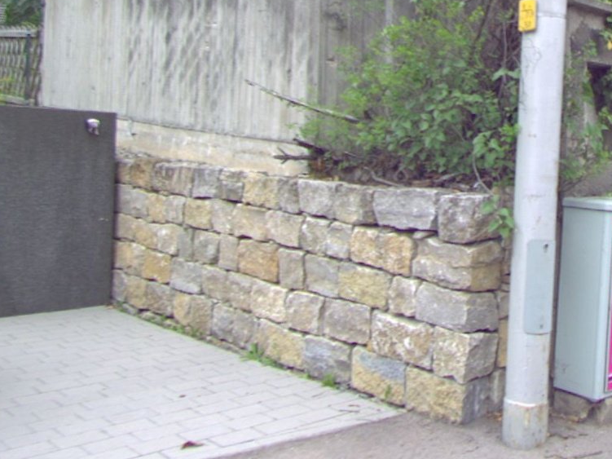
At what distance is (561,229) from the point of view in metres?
4.14

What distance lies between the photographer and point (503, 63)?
3908 millimetres

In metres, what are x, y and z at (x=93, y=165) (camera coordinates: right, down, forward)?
(-1.77, -0.53, 7.37)

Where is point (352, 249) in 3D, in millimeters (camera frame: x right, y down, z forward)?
(280, 114, 4837)

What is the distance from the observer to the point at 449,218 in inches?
161

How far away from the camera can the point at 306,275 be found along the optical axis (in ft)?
17.2

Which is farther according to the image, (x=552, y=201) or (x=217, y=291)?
(x=217, y=291)

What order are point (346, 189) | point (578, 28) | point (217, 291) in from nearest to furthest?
point (578, 28)
point (346, 189)
point (217, 291)

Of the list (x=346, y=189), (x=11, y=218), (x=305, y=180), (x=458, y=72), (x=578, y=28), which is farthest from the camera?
(x=11, y=218)

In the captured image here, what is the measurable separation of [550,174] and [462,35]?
3.13 feet

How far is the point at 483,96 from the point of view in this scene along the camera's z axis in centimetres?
439

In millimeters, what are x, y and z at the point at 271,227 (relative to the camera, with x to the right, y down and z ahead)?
(-212, -19, 5516)

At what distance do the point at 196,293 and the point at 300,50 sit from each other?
194 cm

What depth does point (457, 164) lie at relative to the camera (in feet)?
14.8

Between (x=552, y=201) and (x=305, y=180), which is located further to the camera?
(x=305, y=180)

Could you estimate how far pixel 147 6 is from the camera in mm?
7946

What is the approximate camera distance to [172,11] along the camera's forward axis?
7.51 m

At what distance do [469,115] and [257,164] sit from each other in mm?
1783

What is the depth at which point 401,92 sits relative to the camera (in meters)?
4.70

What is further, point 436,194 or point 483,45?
point 483,45

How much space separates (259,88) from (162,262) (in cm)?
162

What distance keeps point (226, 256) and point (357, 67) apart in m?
1.70

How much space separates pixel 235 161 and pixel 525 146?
279cm
